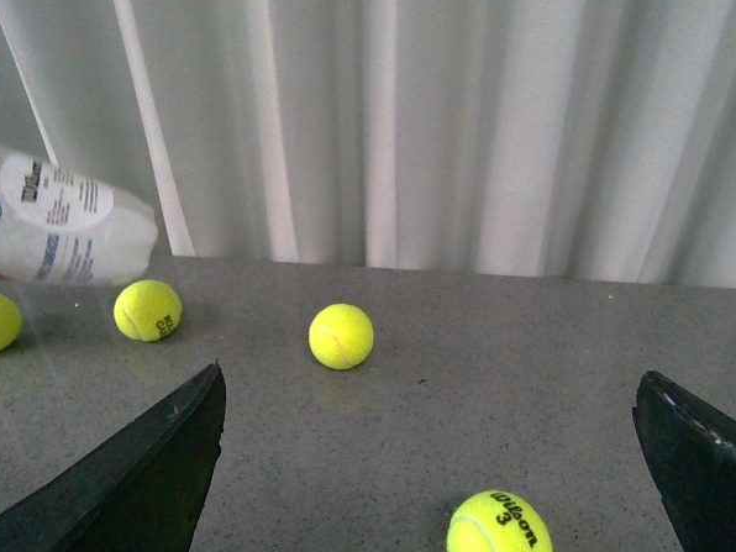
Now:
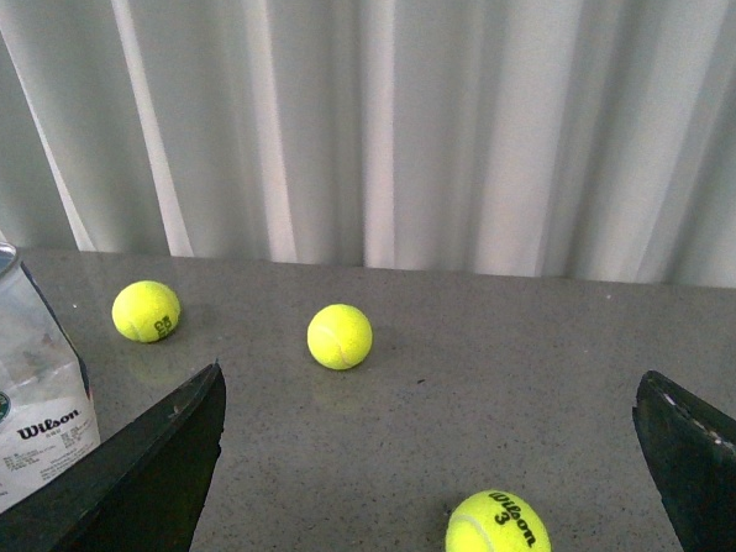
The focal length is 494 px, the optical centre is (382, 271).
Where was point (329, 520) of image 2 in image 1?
[330, 520]
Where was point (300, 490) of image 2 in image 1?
[301, 490]
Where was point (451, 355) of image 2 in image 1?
[452, 354]
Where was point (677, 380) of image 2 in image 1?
[679, 381]
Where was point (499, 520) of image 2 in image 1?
[501, 520]
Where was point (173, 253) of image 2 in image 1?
[174, 253]
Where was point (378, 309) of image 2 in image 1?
[380, 309]
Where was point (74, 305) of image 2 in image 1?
[76, 304]
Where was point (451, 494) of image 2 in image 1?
[452, 494]
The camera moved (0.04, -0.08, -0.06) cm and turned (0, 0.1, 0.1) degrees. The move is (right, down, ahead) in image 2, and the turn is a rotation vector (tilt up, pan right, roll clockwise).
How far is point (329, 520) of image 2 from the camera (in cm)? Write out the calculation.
In image 1: (330, 520)
Lens distortion: small
With the camera's turn undone = (330, 520) rotated by (0, -0.1, -0.1) degrees = (330, 520)
Parallax in x = 330 − 329 = 1 px, too small to triangulate
Depth by eye ≈ 37.6 cm
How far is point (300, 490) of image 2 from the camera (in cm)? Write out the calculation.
In image 1: (301, 490)
Lens distortion: small
With the camera's turn undone = (301, 490) rotated by (0, -0.1, -0.1) degrees = (300, 490)
Parallax in x = 300 − 300 = 0 px, too small to triangulate
Depth by eye ≈ 39.8 cm
